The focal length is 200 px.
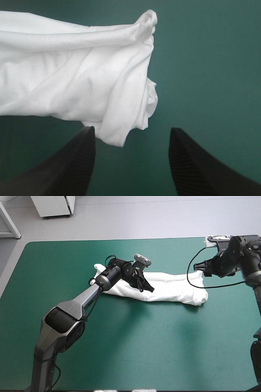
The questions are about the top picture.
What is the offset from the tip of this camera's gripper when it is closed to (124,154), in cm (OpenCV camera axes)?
(-1.0, 6.8, 18.5)

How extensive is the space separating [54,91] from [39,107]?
0.026 meters

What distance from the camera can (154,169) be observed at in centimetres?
30.5

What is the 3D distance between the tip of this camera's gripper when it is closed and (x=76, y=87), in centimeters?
14.9

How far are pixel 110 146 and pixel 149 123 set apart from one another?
0.068 m

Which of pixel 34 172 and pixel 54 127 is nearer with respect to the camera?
pixel 34 172

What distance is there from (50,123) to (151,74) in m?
0.172

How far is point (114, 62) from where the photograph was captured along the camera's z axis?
0.844ft

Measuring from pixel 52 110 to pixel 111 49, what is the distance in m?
0.109

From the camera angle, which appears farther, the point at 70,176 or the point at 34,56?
the point at 34,56

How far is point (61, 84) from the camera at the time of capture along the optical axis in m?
0.258

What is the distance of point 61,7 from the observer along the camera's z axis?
312 mm

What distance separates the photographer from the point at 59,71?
0.259 metres

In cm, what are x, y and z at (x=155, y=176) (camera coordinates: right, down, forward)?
(3.8, 13.2, 30.5)

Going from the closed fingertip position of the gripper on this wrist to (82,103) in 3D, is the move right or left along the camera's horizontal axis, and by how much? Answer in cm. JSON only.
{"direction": "left", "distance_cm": 6.2}

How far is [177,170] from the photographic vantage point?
0.104 m

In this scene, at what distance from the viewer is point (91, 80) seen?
0.814 ft

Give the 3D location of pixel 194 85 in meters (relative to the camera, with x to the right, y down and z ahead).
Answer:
(0.097, -0.005, 0.307)

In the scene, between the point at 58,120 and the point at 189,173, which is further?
the point at 58,120

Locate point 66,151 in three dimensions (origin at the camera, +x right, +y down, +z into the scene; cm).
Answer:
(-2.8, 2.7, 8.9)

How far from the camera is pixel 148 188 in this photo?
30.5 centimetres

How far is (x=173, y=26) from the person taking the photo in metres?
0.309

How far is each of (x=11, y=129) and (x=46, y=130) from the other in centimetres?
5.3

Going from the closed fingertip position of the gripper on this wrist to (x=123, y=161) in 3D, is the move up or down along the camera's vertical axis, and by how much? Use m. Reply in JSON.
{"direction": "down", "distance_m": 0.079}

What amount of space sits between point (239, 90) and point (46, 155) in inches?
12.08
